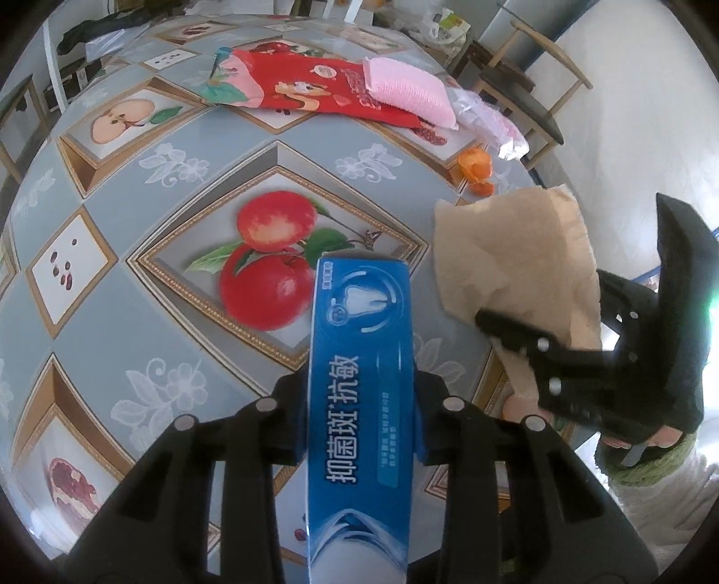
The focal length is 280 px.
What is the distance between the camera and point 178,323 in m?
0.113

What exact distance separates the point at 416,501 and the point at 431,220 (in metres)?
0.182

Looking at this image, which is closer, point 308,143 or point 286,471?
point 286,471

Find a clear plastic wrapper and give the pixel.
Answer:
(490, 121)

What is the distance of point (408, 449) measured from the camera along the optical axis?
0.073 metres

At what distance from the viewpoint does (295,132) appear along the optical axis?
18.5cm

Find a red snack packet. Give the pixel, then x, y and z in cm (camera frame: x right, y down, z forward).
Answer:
(315, 90), at (-4.4, -18.6, 21.2)

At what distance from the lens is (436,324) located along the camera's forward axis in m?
0.159

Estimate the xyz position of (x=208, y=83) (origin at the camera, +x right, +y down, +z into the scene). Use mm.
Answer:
(-125, -165, 154)

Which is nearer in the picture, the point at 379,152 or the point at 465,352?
the point at 465,352

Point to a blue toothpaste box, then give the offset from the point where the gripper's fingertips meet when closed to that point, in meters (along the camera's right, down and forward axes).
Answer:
(360, 360), offset (0.000, -0.011, -0.044)

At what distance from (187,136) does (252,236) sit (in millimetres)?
109

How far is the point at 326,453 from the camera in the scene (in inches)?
2.82

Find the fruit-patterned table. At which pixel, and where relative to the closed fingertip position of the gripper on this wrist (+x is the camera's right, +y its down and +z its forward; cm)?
[135,202], offset (-14.1, -8.7, -0.7)

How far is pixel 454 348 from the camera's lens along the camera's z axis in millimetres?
157

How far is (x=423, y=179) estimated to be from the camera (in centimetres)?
20.6

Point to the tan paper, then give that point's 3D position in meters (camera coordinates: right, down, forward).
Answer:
(517, 252), at (0.098, -0.021, 0.153)

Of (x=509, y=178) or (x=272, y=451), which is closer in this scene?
(x=272, y=451)

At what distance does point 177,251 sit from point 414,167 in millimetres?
184

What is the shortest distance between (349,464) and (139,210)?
0.569 ft

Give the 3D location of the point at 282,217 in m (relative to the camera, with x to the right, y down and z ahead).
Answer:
(-0.046, -0.040, 0.153)

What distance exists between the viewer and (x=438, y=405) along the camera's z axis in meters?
0.075
